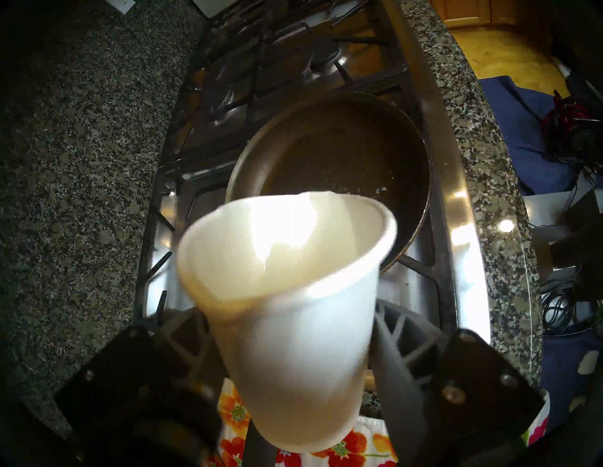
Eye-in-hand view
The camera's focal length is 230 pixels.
Tell me the distance from the camera to the point at (336,436). No need to be exact.
Answer:
9 centimeters
Estimate the camera's range to the point at (521,301). No need to be exact.
Answer:
17 centimeters
i need the depth for the point at (451,204)
No need to be exact.
Answer:
22 centimeters
please estimate depth for the point at (449,126)
No need to be exact.
Answer:
23 centimeters
